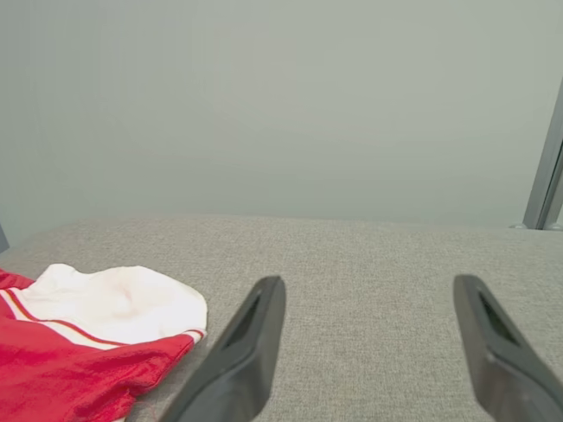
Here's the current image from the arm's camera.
which one closer to camera, the point at 89,254 or the point at 561,35?
Answer: point at 89,254
How far away from the viewer does the point at 41,131 sit, in m? Just the number.
Answer: 0.782
Of the point at 371,378 and the point at 460,146, is the latter farther from the camera? Reply YES or NO.
Answer: YES.
